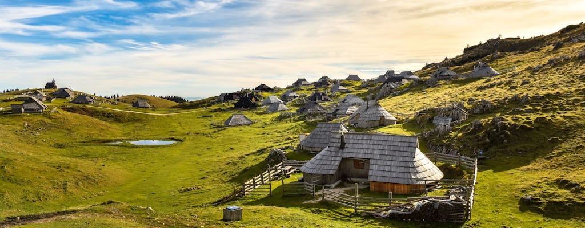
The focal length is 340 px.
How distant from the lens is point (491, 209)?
22.5 metres

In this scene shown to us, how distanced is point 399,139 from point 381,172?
3489 millimetres

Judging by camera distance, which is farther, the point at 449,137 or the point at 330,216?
the point at 449,137

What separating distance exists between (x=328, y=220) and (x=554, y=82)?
48.4 meters

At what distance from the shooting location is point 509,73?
250ft

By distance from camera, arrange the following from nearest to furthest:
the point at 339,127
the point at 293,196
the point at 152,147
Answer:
the point at 293,196 < the point at 339,127 < the point at 152,147

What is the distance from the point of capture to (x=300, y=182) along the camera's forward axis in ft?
105

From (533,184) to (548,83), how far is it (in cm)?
3582

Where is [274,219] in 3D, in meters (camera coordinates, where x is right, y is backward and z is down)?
(-1.11, -20.94, 6.51)

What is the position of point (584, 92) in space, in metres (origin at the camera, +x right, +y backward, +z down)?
(35.93, -41.75, -2.71)

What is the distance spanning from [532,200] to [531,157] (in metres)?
10.4

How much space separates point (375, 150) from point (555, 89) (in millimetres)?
33311

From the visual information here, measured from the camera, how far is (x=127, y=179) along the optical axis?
149ft

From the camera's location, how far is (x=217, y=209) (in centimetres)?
2434

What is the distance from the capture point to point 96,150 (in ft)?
206

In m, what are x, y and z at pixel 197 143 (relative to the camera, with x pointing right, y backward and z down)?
(-19.75, -70.38, 6.23)

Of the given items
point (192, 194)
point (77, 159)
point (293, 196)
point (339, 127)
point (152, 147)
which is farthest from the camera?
point (152, 147)

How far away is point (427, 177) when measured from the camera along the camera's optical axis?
2662 cm

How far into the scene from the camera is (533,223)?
2006 centimetres

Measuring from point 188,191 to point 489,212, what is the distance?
29.1 meters

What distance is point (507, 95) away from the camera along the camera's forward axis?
51.9 m

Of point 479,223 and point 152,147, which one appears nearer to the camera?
point 479,223
